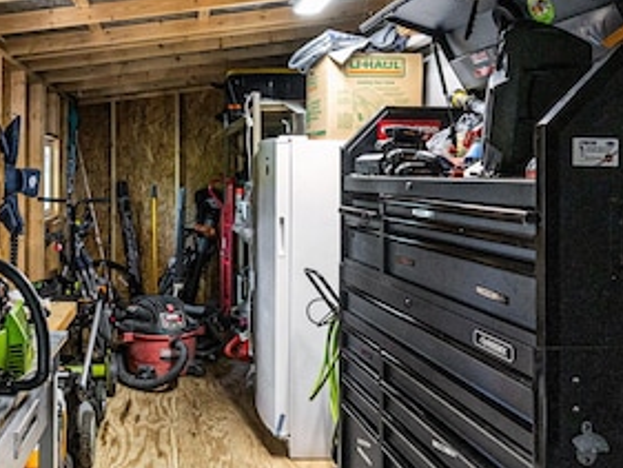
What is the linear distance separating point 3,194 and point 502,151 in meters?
3.23

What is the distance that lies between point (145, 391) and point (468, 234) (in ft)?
10.9

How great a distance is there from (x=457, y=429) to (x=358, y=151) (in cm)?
116

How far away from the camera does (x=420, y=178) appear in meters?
1.95

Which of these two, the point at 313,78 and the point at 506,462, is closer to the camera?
the point at 506,462

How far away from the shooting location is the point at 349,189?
8.20ft

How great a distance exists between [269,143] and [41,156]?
8.74ft

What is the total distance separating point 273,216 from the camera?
3.55 m

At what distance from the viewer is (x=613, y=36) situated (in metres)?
1.79

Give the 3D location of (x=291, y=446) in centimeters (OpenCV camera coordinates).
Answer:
(-13, 108, 356)

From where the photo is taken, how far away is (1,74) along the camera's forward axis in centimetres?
399

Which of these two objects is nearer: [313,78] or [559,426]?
[559,426]

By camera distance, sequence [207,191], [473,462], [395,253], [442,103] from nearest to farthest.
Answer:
[473,462] → [395,253] → [442,103] → [207,191]

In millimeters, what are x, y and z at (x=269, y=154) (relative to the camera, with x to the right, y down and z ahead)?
(-243, -440, 3603)

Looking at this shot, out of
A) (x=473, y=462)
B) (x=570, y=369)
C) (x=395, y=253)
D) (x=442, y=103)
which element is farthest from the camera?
(x=442, y=103)

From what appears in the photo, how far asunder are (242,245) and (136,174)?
6.74 ft

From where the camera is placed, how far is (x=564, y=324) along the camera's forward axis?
1.43m

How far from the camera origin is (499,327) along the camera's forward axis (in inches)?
61.8

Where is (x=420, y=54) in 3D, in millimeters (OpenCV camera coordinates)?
(549, -956, 3586)

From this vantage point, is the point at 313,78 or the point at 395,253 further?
the point at 313,78

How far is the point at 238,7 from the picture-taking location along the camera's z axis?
14.1 ft

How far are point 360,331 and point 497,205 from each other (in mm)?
974

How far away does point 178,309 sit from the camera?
15.0 ft
